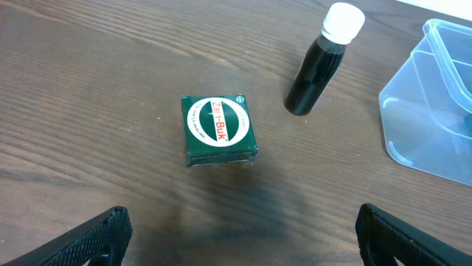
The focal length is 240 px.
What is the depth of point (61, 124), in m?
0.217
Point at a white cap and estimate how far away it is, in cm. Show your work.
Position in the image: (344, 18)
Edge pixels: (327, 15), (358, 31)
Apparent span = √((358 - 327)² + (31 - 15)²) = 35 px
True span ≈ 2.9 cm
Depth = focal length · true span / apparent span = 240 · 2.9 / 35 = 19.9 cm
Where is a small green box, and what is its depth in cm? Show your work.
Position in the image: (220, 139)
Edge pixels: (184, 131), (251, 124)
Apparent span = √((251 - 184)² + (131 - 124)²) = 67 px
True span ≈ 6.0 cm
Depth = focal length · true span / apparent span = 240 · 6.0 / 67 = 21.5 cm
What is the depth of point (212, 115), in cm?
21.8
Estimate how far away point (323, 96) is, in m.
0.298
